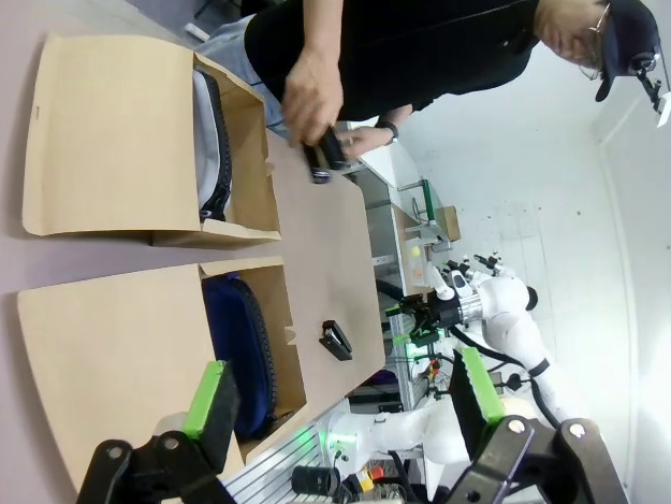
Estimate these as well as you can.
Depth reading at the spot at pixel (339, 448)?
1.04 meters
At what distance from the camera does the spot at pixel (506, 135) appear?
2.94 meters
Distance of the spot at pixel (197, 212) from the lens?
0.41 meters
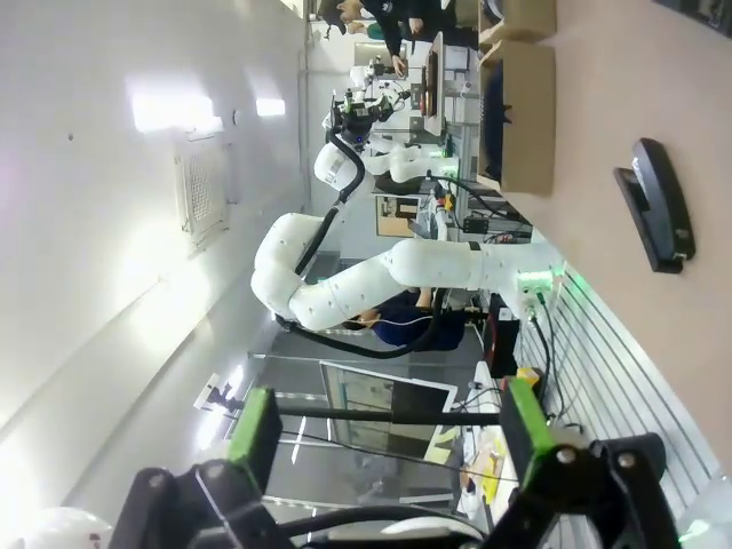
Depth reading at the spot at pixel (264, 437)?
0.12 meters
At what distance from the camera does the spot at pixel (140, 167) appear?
2.08 meters
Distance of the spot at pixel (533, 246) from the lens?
0.91 meters
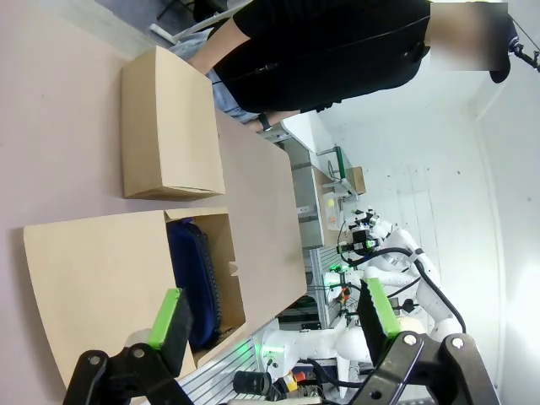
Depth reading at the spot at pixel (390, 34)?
0.57 meters
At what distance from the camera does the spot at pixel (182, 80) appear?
0.49 meters
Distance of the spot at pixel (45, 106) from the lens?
0.32 meters
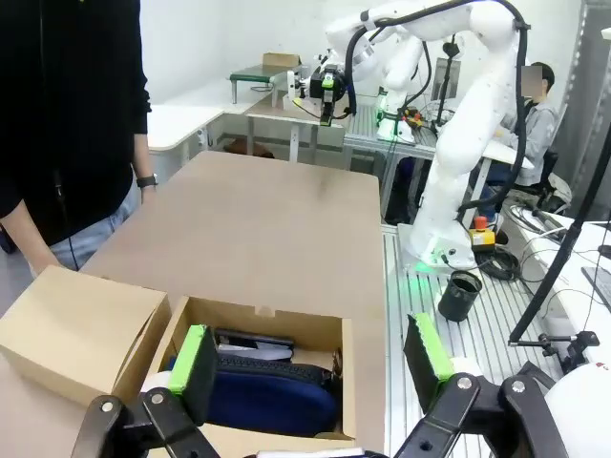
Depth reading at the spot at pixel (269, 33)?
2.58 meters
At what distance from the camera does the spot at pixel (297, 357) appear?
0.49 meters
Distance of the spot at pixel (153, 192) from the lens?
0.83 meters
